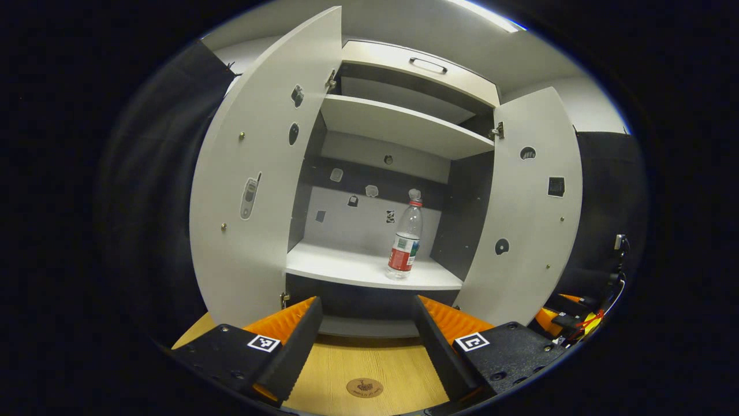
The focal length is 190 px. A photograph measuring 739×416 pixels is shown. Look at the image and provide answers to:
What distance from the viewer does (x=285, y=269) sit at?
1.176 feet

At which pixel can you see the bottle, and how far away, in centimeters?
[406, 239], 41.2 centimeters

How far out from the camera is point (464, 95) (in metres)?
0.399

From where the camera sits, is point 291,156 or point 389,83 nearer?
point 291,156

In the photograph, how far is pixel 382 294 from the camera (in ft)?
2.067

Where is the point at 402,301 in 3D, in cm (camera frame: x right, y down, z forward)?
(12.9, 38.3, 61.3)

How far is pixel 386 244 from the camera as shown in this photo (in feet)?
2.256

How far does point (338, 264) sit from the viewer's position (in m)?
0.461

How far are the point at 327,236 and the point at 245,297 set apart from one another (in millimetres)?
477

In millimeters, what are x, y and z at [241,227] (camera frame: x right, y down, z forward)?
(-142, 21, 170)

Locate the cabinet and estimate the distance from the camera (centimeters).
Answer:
(369, 268), 47.7 centimeters

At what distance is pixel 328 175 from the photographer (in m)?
0.636

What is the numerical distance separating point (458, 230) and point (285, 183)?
1.724ft

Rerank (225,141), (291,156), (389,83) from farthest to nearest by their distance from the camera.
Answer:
(389,83)
(291,156)
(225,141)

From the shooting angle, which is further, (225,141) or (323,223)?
(323,223)

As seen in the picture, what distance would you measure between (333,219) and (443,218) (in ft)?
1.362

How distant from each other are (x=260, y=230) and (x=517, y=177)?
0.511 metres

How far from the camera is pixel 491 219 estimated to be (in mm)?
389

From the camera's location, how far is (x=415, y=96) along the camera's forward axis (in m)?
0.497
